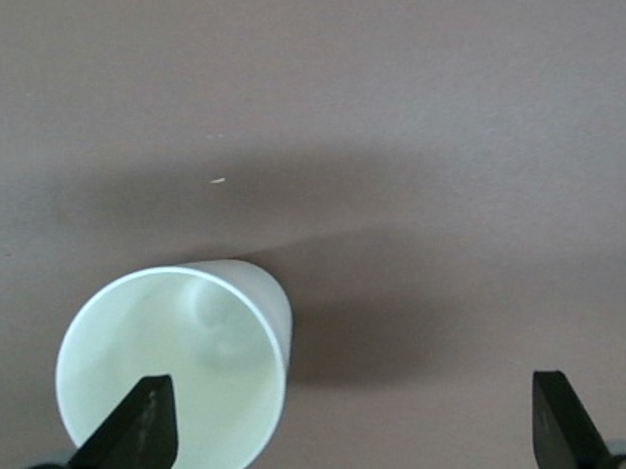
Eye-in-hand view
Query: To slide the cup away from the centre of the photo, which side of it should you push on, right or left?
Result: right
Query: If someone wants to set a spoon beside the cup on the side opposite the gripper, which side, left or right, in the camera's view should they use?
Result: left
